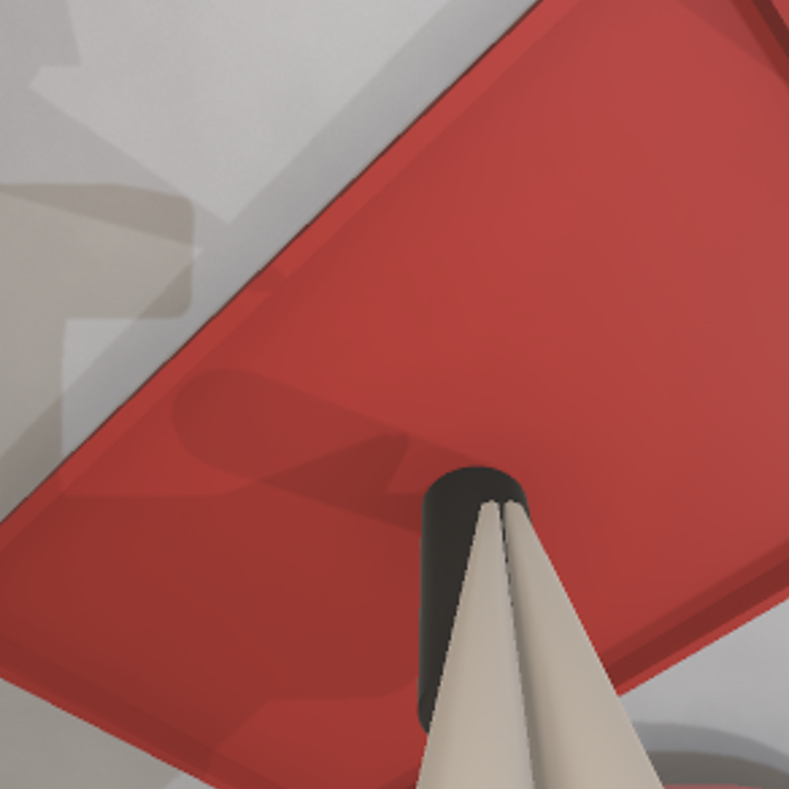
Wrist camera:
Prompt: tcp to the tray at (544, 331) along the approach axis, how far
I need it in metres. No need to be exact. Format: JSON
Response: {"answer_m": 0.05}

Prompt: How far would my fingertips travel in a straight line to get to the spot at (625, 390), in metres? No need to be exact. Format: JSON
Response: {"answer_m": 0.07}

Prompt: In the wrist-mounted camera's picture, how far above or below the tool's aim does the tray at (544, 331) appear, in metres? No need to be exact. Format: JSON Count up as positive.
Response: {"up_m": 0.01}

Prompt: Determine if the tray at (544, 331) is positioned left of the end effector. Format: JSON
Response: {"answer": false}

